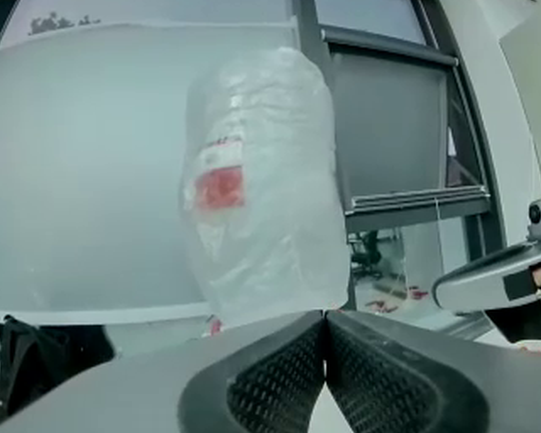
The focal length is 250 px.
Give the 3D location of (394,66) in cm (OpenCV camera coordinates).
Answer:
(66.8, -83.6, 115.8)

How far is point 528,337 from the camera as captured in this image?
142mm

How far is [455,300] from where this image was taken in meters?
0.161

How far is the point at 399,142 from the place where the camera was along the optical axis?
1.156 metres

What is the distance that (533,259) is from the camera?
11.7 cm

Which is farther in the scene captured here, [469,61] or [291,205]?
[469,61]

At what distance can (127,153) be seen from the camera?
0.988 meters

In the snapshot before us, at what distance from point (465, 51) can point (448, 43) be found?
0.510 feet

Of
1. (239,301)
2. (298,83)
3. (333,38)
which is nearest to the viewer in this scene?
(239,301)

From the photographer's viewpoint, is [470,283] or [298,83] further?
[298,83]

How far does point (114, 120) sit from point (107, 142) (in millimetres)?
98

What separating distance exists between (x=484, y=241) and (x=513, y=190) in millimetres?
356

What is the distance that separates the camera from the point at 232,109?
364 mm

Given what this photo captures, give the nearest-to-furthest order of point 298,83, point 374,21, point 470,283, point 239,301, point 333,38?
point 470,283
point 239,301
point 298,83
point 333,38
point 374,21

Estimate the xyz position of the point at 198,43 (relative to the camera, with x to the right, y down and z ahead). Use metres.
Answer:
(-0.370, -0.802, 1.057)

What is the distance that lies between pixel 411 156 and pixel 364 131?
305 mm

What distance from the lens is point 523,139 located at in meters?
0.849

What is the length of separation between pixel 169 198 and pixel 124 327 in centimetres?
61.2

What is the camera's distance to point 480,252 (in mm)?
1185

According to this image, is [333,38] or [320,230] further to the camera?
[333,38]

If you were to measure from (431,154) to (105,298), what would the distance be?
167.8cm

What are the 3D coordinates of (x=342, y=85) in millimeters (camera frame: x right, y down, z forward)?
(335, -642, 1110)

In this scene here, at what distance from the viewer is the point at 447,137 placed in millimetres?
1229
